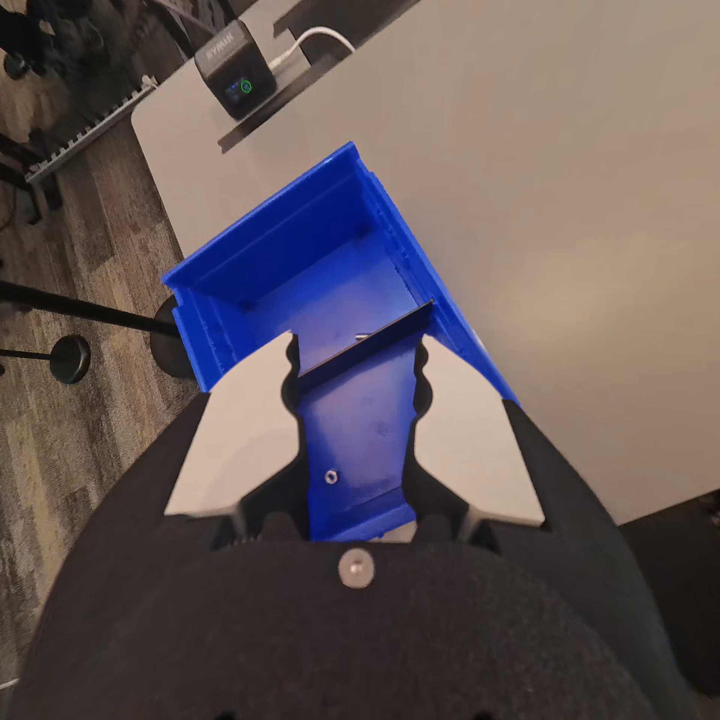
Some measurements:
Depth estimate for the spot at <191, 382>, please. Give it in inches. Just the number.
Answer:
51.5
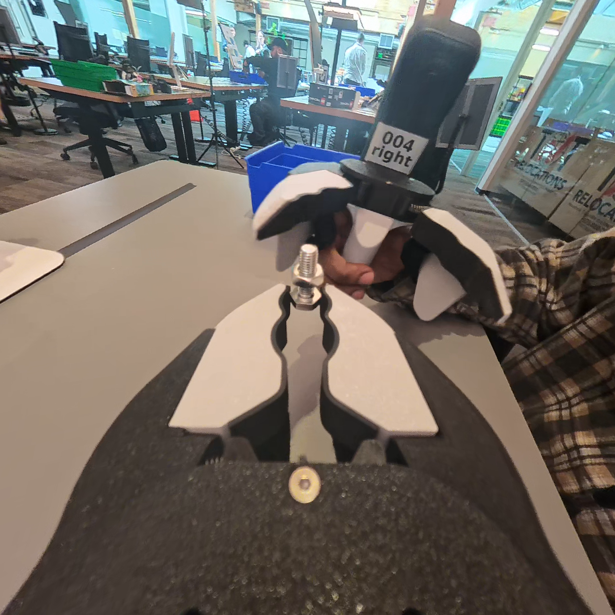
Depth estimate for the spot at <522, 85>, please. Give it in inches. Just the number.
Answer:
149.7
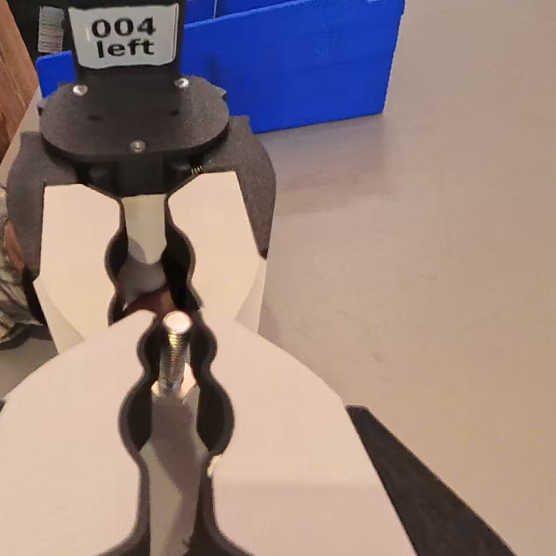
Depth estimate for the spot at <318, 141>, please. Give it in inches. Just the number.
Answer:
18.9
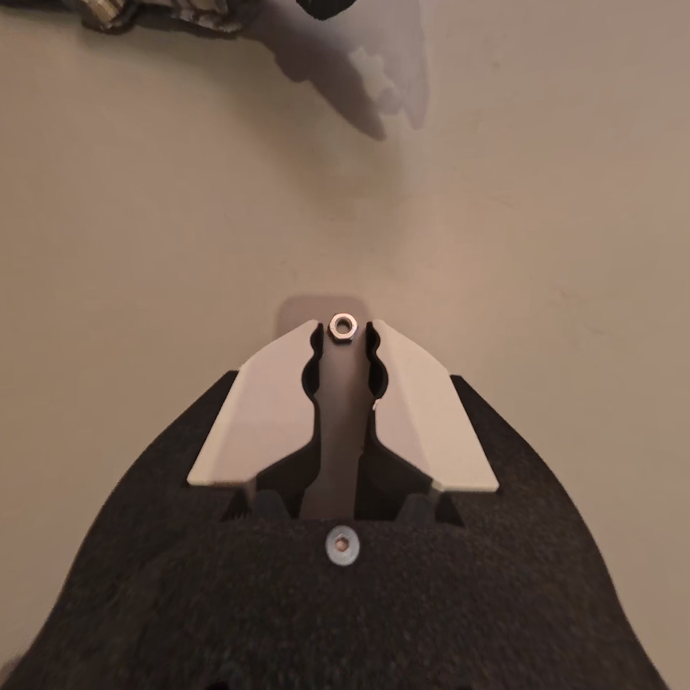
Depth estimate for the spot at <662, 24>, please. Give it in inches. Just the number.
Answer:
7.2
